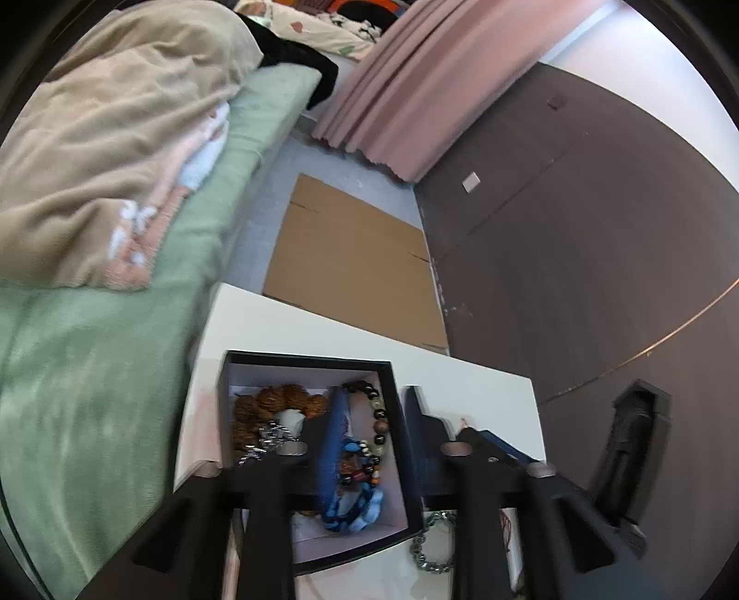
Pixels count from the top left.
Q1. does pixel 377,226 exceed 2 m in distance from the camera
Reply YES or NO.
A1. NO

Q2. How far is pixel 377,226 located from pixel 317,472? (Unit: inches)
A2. About 47.1 in.

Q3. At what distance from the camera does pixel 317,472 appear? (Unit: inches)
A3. 2.9 in, roughly.

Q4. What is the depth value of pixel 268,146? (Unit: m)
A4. Its depth is about 0.375 m.

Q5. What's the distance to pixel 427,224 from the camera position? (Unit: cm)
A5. Approximately 138.7 cm.

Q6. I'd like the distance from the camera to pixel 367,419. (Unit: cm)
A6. Maybe 18.6 cm.

